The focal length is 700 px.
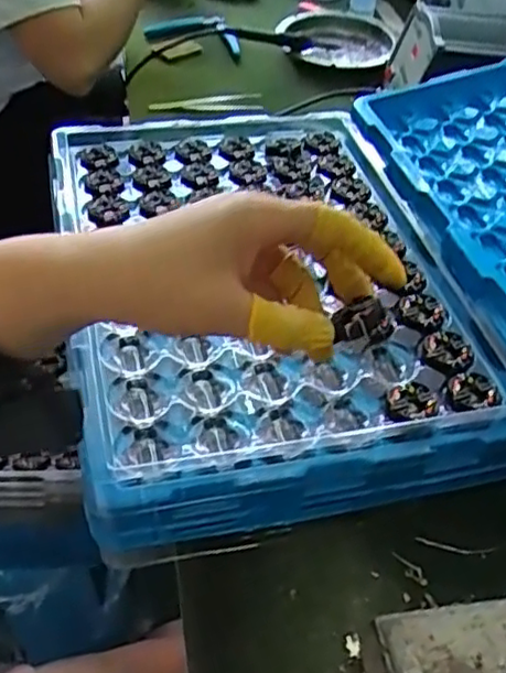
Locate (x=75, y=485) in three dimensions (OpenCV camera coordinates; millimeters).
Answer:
(-161, 135, 634)

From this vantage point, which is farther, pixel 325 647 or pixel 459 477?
pixel 459 477

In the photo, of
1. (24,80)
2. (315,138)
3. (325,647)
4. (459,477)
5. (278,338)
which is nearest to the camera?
(278,338)

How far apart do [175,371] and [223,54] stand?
0.581 metres

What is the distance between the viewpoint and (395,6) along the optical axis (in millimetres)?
1095

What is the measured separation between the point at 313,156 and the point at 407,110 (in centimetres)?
10.8

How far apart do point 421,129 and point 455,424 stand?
0.329m

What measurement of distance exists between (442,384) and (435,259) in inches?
5.16

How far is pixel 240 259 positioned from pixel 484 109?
433 millimetres

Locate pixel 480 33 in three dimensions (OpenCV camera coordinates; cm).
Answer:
(25.0, -33.3, 78.3)

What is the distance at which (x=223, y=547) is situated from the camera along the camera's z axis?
408 mm

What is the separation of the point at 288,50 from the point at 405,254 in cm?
46.6

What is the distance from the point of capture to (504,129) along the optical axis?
62.7cm

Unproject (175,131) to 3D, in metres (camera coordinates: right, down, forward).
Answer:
(-0.068, -0.181, 0.632)

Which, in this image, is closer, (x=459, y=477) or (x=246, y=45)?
(x=459, y=477)

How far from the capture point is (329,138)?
63.2 centimetres

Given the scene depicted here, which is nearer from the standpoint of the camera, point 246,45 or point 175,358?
point 175,358

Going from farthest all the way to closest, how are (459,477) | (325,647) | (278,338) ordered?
(459,477) → (325,647) → (278,338)

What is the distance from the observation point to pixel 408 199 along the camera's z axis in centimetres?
56.5

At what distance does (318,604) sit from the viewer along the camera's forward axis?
0.391 meters

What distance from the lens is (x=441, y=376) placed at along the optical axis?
437mm

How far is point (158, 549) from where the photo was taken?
1.296ft

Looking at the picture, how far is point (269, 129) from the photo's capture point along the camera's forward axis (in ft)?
2.060
